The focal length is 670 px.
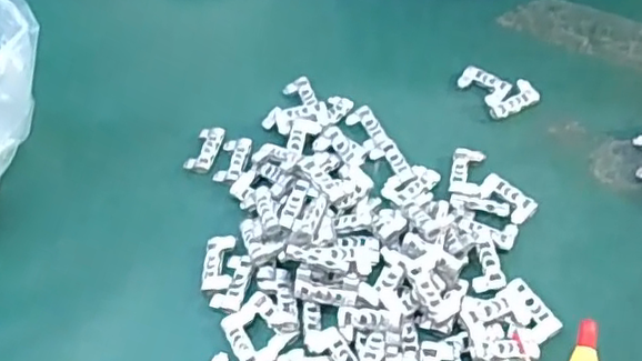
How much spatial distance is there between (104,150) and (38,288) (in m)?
0.092

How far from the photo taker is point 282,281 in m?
0.326

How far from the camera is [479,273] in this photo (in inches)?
12.79

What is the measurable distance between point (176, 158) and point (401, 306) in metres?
0.161

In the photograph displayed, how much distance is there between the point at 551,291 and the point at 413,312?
0.068m

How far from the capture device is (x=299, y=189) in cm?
35.1

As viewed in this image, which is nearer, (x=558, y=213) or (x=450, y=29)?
(x=558, y=213)

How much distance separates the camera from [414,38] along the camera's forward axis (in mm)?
437

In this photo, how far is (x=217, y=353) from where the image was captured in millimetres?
308

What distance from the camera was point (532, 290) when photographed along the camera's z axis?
31.7 cm

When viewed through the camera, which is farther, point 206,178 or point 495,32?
point 495,32

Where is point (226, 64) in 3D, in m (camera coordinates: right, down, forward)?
(-0.061, -0.075, 0.435)

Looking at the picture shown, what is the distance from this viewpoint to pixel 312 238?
1.065 ft

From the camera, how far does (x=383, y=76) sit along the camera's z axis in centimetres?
41.6

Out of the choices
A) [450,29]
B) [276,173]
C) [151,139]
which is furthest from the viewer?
[450,29]

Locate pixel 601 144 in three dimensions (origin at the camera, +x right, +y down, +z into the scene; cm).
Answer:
(15.5, -2.0, 37.1)

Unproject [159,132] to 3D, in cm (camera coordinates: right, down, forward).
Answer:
(-9.6, -2.8, 40.1)

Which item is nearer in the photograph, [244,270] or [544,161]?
[244,270]

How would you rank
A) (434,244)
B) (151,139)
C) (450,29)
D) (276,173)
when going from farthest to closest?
(450,29) → (151,139) → (276,173) → (434,244)

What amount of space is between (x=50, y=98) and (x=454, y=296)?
273mm

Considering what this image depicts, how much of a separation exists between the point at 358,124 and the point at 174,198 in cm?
11.2

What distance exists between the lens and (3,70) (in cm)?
31.0

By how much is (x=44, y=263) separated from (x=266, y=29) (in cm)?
20.9
